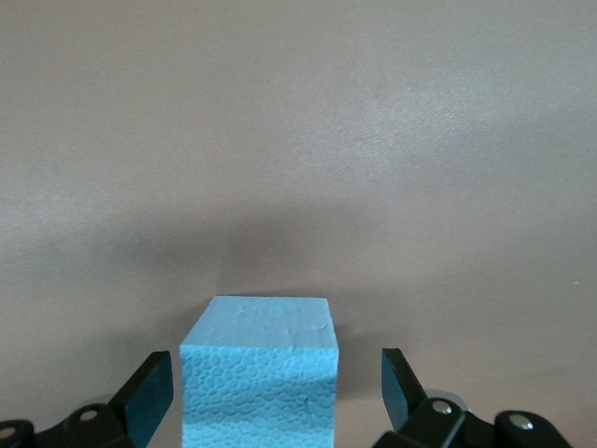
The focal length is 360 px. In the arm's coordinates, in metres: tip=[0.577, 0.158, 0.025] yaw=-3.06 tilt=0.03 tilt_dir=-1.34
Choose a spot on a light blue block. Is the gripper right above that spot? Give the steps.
Light blue block: pixel (259, 355)
Where the gripper would land: (276, 356)
Gap right in the picture ≈ -0.004 m
Gap up in the picture ≈ 0.015 m
Picture right, in the arm's axes = (cos(yaw), sin(yaw)) = (cos(-3.06), sin(-3.06)) = (-0.997, -0.082)
Picture up, in the arm's axes = (-sin(yaw), cos(yaw)) = (0.082, -0.997)
Move = gap right × picture right + gap up × picture up = -0.004 × (-0.997, -0.082) + 0.015 × (0.082, -0.997) = (0.005, -0.015) m
Goal = tip + move = (0.577, 0.158) + (0.005, -0.015) = (0.582, 0.143) m
Length of the move = √(0.005² + (-0.015)²) = 0.016 m
Lined up (within 0.02 m)? 0.016 < 0.02, so yes
